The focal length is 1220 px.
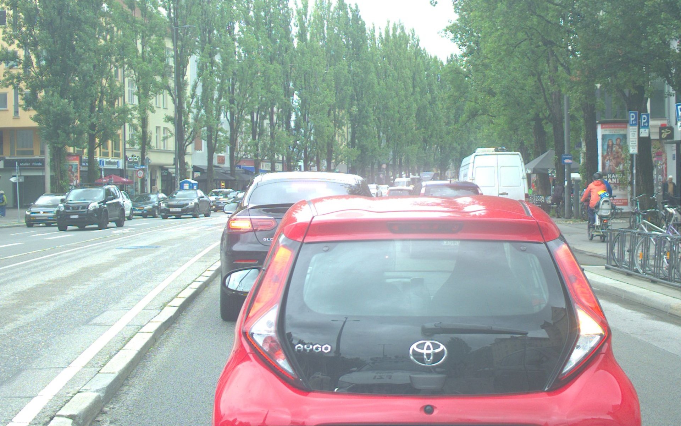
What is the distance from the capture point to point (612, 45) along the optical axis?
31732 millimetres

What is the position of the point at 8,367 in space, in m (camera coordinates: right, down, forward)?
(-2.57, 1.23, 9.47)

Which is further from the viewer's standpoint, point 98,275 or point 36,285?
point 98,275

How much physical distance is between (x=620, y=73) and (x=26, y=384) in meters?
25.4

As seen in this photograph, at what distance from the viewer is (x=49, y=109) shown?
250 ft

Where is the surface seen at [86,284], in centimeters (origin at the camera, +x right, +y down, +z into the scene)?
(-347, 104, 1673)

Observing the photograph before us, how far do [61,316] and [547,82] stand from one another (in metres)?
42.7

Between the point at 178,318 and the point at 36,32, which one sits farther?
the point at 36,32

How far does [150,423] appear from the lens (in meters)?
7.80

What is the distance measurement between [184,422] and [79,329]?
4.37 metres

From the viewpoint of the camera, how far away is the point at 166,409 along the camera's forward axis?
27.3ft

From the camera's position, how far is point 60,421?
24.0ft

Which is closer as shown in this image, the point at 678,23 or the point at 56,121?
the point at 678,23

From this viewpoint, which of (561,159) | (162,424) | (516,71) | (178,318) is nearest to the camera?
(162,424)

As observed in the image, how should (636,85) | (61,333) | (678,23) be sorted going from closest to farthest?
(61,333)
(678,23)
(636,85)

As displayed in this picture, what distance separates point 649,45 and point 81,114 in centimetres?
4781

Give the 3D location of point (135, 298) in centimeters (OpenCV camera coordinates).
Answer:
(-249, 109, 1490)

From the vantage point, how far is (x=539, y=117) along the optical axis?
5290 centimetres

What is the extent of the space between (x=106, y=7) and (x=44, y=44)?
6.11m

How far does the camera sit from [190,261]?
71.8ft

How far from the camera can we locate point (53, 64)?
75405mm

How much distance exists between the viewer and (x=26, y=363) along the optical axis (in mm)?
9734

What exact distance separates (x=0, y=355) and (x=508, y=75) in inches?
1761
